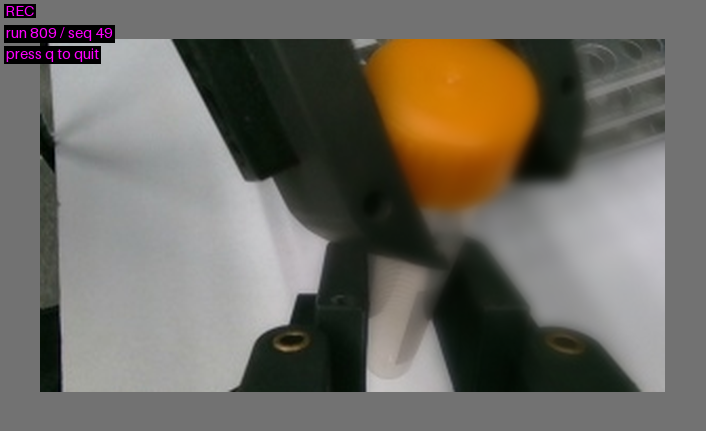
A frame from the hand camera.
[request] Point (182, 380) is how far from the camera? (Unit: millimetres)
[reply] The depth is 220 millimetres.
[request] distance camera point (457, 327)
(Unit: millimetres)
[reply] 84 millimetres.
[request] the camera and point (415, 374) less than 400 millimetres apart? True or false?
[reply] True.
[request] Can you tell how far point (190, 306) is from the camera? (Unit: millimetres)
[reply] 240 millimetres from the camera.
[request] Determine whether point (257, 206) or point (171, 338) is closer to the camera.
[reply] Point (171, 338), it seems.
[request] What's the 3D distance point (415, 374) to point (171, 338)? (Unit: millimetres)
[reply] roughly 125 millimetres
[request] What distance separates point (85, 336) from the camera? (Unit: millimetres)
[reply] About 236 millimetres from the camera.
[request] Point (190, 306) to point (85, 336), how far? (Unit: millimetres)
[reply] Roughly 56 millimetres in a straight line.
